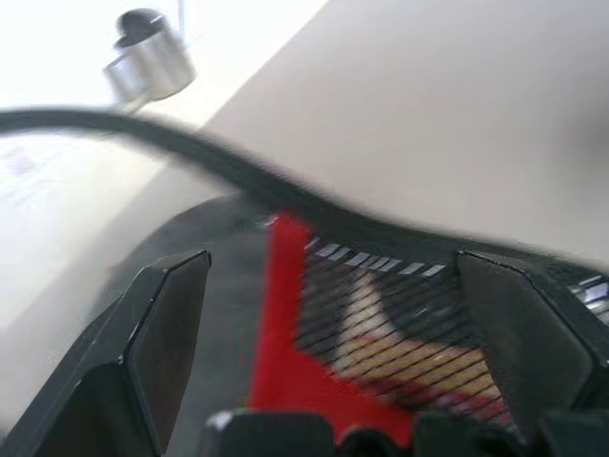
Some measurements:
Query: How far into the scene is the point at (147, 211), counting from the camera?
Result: 32.9 centimetres.
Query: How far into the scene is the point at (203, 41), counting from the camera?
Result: 59.6 centimetres.
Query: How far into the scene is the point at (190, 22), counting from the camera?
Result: 59.2 centimetres.
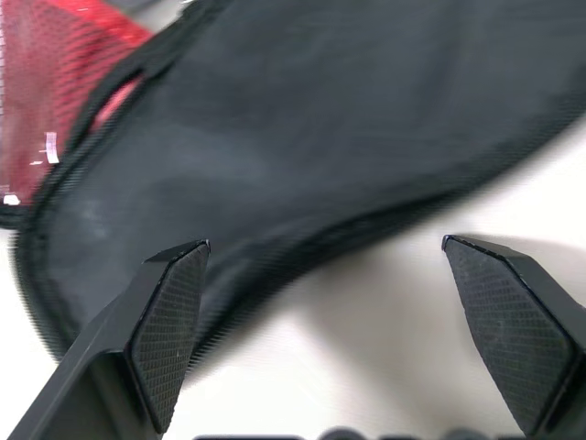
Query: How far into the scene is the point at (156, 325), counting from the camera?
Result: 6.7 centimetres.
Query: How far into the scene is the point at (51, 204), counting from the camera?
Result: 17.8 centimetres.
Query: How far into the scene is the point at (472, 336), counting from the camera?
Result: 9.1 centimetres.
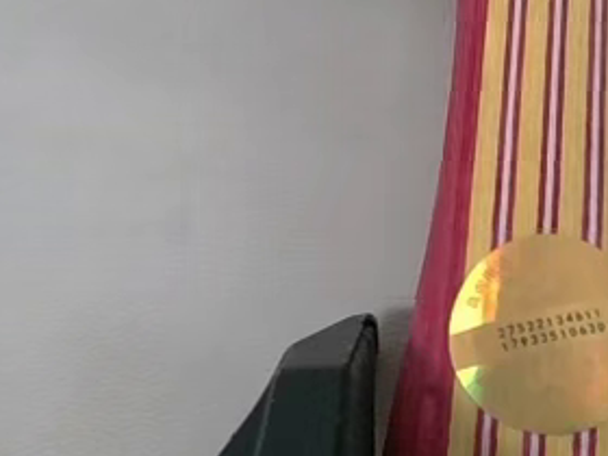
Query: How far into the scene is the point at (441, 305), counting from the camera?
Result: 8.5 centimetres.
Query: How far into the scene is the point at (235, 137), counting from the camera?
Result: 11.9 centimetres.
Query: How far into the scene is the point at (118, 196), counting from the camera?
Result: 11.9 centimetres.
